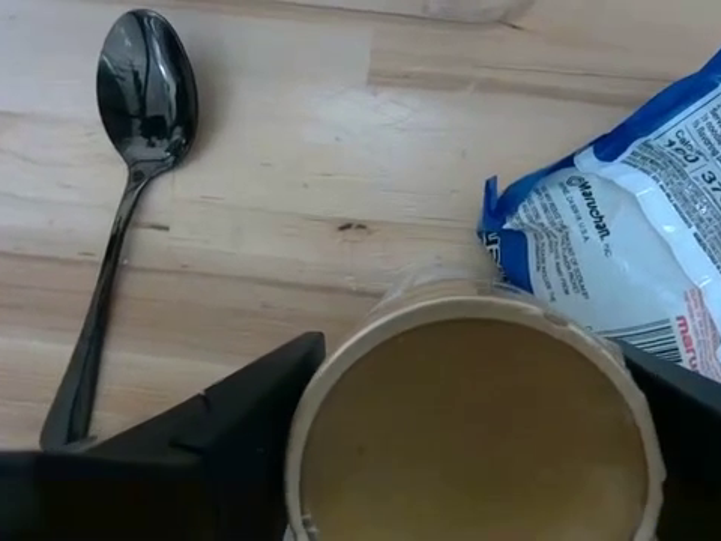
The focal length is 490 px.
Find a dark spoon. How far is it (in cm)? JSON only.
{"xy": [143, 80], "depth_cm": 16.4}
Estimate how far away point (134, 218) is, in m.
0.188
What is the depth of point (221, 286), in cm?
18.9
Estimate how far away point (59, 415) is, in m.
0.194
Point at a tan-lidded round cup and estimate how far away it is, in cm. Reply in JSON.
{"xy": [473, 435], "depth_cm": 7.8}
